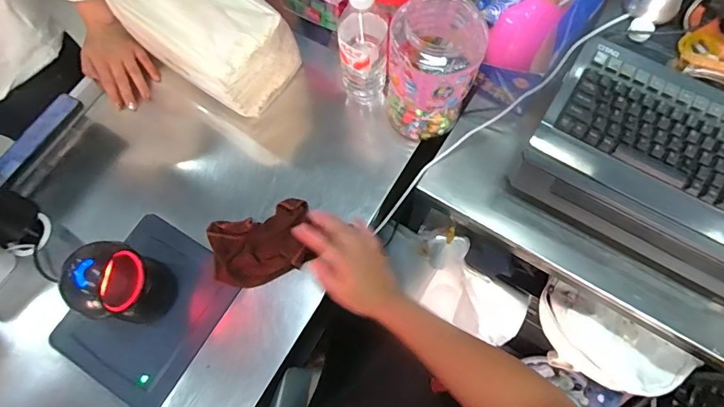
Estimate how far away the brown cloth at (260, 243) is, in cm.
64.9
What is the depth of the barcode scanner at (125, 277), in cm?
57.7
